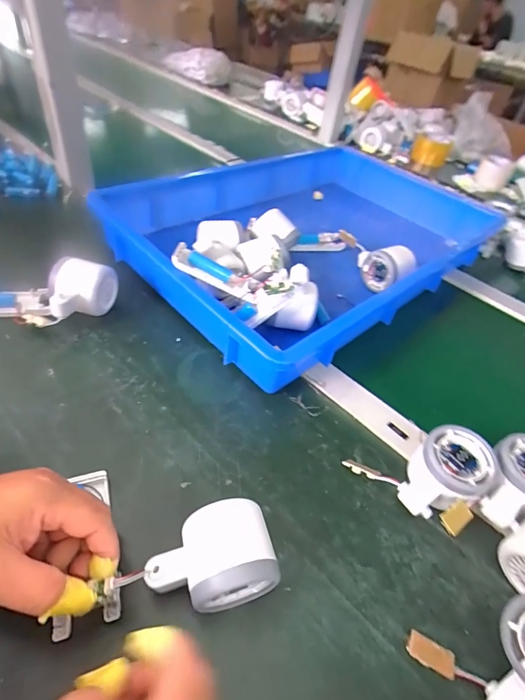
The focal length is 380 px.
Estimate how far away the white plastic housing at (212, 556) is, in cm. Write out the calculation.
Edges: (144, 581), (270, 539)
Physical size ≈ 9.2 cm
Size in the image = √((270 - 144)² + (581 - 539)²) = 133 px
Distance = focal length × physical size / size in the image = 380 × 9.2 / 133 = 26.3 cm
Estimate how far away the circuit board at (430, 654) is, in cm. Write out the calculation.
Edges: (406, 641), (455, 670)
Physical size ≈ 3.9 cm
Size in the image = √((455 - 406)² + (670 - 641)²) = 57 px
Distance = focal length × physical size / size in the image = 380 × 3.9 / 57 = 26.0 cm
